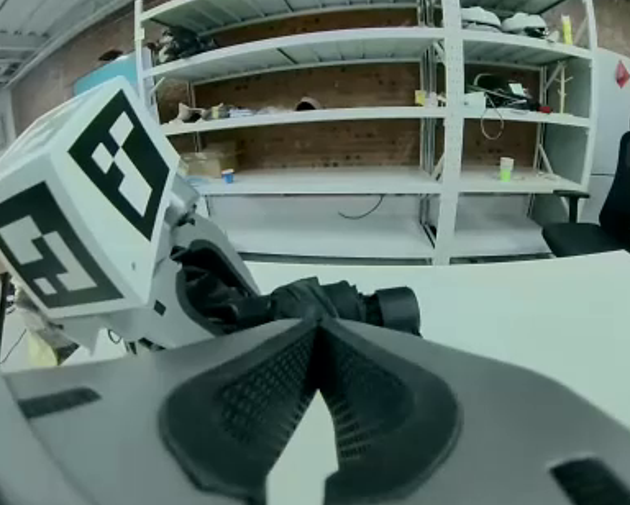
how far away is the point at x=455, y=174 from the camera in this shot
Use meters. Answer in a sentence.
Its depth is about 1.17 m.
What's the range from the camera to the point at x=176, y=205? Use meters. Answer in a sentence.
The depth is 0.13 m.
Tell me: the point at x=343, y=66 or the point at x=320, y=163, which is nearer the camera? Answer in a sentence.
The point at x=343, y=66 is nearer the lens.
depth from camera for the point at x=305, y=25
Use meters. Answer in a sentence.
It's 1.36 m away.
The point at x=474, y=58 further away than the point at x=473, y=141? True or false?
False
